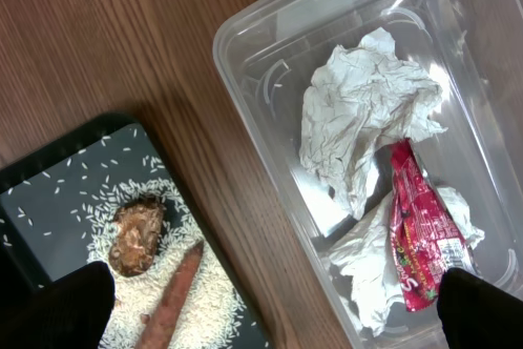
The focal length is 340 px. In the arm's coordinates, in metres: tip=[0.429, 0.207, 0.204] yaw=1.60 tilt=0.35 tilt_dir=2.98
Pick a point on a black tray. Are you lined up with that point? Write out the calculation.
Black tray: at (1, 271)
Spot straight below the gripper: (260, 171)
Gap right in the image: about -0.227 m
Gap up in the image: about -0.089 m
Image right, in the arm's axes = (cos(yaw), sin(yaw)) = (cos(1.60), sin(1.60)) = (-0.029, 1.000)
Image up, in the arm's axes = (-sin(yaw), cos(yaw)) = (-1.000, -0.029)
Move = gap right * image right + gap up * image up = -0.227 * (-0.029, 1.000) + (-0.089) * (-1.000, -0.029) = (0.096, -0.224) m
New position = tip + move = (0.429, 0.207) + (0.096, -0.224) = (0.525, -0.017) m
Length of the move = sqrt(0.096^2 + (-0.224)^2) = 0.244 m
Lined up (within 0.02 m)? 0.244 >= 0.02, so no
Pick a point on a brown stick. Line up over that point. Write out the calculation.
Brown stick: at (158, 332)
Spot straight below the gripper: (260, 171)
Gap right in the image: about -0.086 m
Gap up in the image: about -0.135 m
Image right, in the arm's axes = (cos(yaw), sin(yaw)) = (cos(1.60), sin(1.60)) = (-0.029, 1.000)
Image up, in the arm's axes = (-sin(yaw), cos(yaw)) = (-1.000, -0.029)
Move = gap right * image right + gap up * image up = -0.086 * (-0.029, 1.000) + (-0.135) * (-1.000, -0.029) = (0.137, -0.082) m
New position = tip + move = (0.429, 0.207) + (0.137, -0.082) = (0.566, 0.125) m
Length of the move = sqrt(0.137^2 + (-0.082)^2) = 0.160 m
Lined up before moving (within 0.02 m)? 0.160 >= 0.02, so no
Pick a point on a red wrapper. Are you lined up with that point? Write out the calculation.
Red wrapper: at (429, 247)
Spot straight below the gripper: (260, 171)
Gap right in the image: about 0.134 m
Gap up in the image: about -0.055 m
Image right, in the arm's axes = (cos(yaw), sin(yaw)) = (cos(1.60), sin(1.60)) = (-0.029, 1.000)
Image up, in the arm's axes = (-sin(yaw), cos(yaw)) = (-1.000, -0.029)
Move = gap right * image right + gap up * image up = 0.134 * (-0.029, 1.000) + (-0.055) * (-1.000, -0.029) = (0.051, 0.136) m
New position = tip + move = (0.429, 0.207) + (0.051, 0.136) = (0.480, 0.343) m
Length of the move = sqrt(0.051^2 + 0.136^2) = 0.145 m
Lined up (within 0.02 m)? 0.145 >= 0.02, so no
